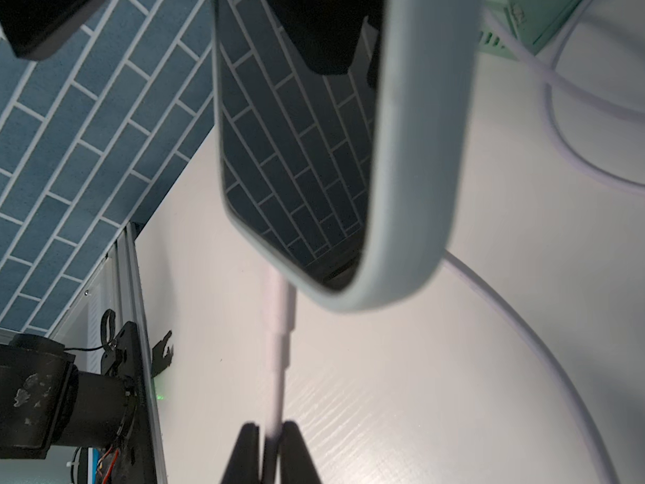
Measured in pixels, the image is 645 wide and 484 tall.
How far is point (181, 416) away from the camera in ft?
0.97

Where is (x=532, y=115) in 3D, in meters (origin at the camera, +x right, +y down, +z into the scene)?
(0.114, -0.067, 0.222)

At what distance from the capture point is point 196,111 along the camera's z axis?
1.611 ft

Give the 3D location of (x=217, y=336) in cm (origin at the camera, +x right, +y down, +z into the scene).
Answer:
(-9.5, 7.9, 30.9)

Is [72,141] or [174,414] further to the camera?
[72,141]

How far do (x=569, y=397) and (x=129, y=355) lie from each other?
374 mm

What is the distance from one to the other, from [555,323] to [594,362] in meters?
0.02

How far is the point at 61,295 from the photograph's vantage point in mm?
541

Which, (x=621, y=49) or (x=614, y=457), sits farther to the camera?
(x=621, y=49)

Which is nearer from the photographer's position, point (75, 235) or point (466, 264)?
point (466, 264)

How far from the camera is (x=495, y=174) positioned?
0.724 ft

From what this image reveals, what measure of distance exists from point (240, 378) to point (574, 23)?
30.2 centimetres

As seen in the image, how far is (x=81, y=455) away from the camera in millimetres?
349

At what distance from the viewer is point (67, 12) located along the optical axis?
59mm

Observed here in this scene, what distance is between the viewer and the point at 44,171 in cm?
43.0

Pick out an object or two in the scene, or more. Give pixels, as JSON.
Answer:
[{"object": "phone", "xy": [296, 125]}, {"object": "white charging cable", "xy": [277, 344]}]

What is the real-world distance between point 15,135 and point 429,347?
20.58 inches

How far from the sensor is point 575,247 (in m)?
0.19
